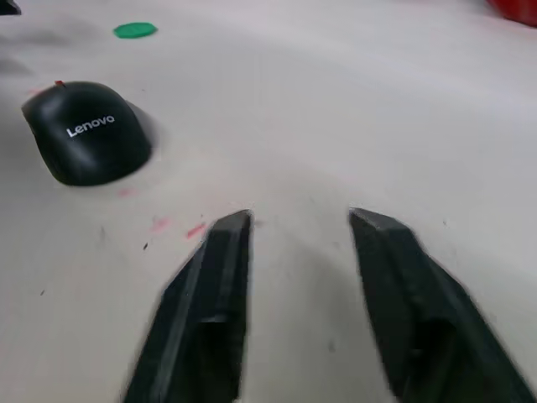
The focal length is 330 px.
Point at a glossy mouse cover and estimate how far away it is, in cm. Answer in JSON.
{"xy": [91, 138], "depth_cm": 19.0}
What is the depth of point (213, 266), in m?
0.07
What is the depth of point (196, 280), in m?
0.07
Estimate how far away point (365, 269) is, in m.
0.08
